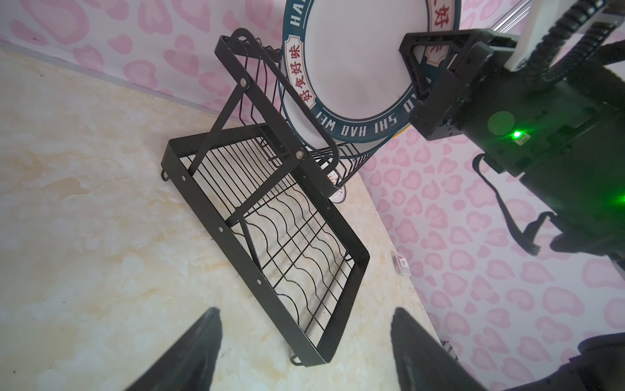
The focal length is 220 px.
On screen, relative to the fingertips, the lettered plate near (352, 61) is higher.
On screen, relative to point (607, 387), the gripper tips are higher.
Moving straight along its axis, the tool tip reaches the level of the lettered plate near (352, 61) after 262 mm.
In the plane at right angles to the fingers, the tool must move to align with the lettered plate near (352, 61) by 66 mm to the right and 106 mm up.
